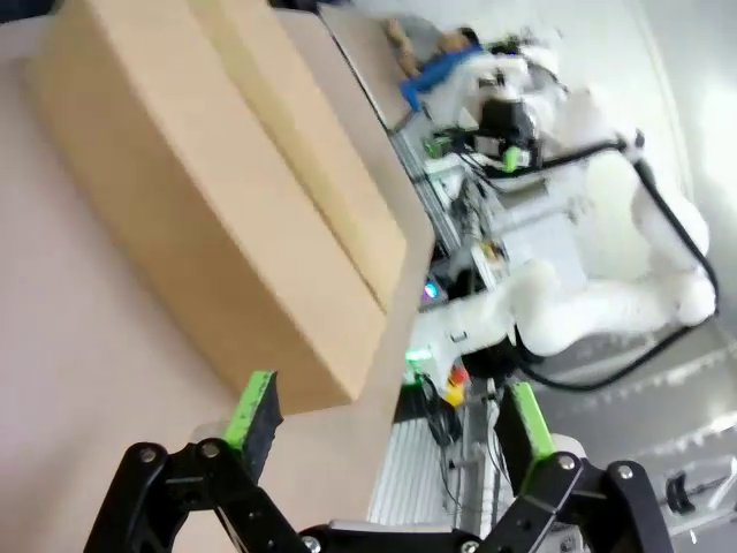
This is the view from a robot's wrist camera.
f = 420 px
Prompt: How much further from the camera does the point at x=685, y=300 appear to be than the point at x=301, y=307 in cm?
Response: 35.9

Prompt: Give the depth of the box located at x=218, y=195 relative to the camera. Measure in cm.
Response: 23.7

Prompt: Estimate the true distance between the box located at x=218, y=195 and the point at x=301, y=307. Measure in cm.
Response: 9.1

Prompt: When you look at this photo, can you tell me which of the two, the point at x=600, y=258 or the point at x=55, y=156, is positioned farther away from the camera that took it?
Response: point at x=600, y=258

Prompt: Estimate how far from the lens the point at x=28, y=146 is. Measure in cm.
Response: 21.3

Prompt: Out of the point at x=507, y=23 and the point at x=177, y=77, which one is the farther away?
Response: point at x=507, y=23

